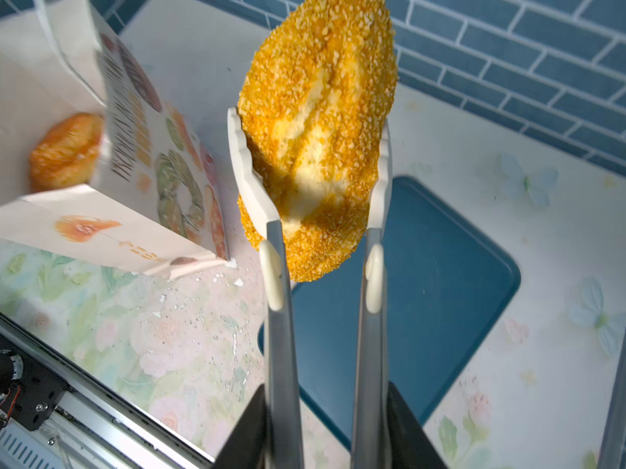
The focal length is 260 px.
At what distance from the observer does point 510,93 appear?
1.557ft

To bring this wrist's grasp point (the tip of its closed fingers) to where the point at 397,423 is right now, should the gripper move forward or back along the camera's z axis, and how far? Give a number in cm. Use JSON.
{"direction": "back", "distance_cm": 2.1}

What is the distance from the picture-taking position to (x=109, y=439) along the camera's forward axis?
0.402m

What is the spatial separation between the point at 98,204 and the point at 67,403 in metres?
0.390

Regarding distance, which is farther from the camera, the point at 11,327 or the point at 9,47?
the point at 11,327

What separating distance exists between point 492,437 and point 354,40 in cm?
50.3

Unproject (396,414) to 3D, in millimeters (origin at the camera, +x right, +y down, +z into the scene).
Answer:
(24, 49, 74)

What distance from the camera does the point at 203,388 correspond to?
0.412 m

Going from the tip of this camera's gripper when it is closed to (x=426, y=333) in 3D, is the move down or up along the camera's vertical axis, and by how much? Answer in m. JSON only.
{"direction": "down", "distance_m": 0.093}

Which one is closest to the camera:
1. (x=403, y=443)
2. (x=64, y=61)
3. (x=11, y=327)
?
(x=403, y=443)

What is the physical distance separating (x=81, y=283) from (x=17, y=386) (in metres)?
0.158

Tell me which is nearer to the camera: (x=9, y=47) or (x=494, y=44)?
(x=9, y=47)

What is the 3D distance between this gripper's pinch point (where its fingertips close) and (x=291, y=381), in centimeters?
2.3

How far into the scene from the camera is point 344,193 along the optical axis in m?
0.143

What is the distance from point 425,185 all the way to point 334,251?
0.387m

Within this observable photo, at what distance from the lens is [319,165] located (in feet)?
0.449

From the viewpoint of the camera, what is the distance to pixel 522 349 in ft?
1.308

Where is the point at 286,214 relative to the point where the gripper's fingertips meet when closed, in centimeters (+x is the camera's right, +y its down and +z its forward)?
(-1.7, -6.4, 5.4)

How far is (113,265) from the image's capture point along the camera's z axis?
0.342 metres

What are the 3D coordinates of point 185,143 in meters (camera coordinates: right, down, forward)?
(-0.183, -0.121, 0.393)

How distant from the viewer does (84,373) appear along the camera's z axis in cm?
44.5

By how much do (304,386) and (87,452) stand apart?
1.109ft

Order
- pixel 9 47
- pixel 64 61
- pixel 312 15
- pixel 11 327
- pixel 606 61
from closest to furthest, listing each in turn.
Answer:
pixel 312 15 → pixel 9 47 → pixel 64 61 → pixel 606 61 → pixel 11 327

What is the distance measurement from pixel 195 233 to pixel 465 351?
428mm

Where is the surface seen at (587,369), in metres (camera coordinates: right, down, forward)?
(0.429, 0.197, 0.388)

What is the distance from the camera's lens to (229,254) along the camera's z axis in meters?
0.468

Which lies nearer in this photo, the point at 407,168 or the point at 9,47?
the point at 9,47
